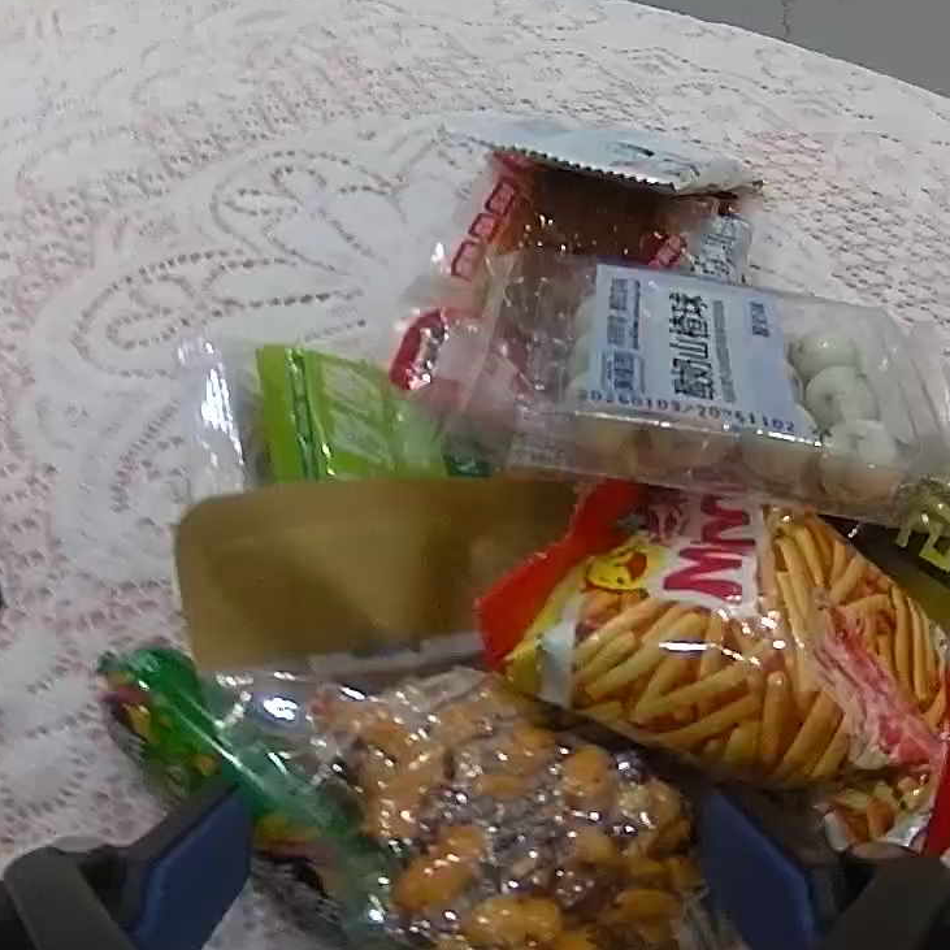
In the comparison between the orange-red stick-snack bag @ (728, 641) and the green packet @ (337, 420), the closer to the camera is the orange-red stick-snack bag.
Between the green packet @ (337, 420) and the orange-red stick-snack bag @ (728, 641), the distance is 3.3 in.
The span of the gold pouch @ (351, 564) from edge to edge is 1.2 in.
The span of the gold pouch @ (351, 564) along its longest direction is 2.6 in.
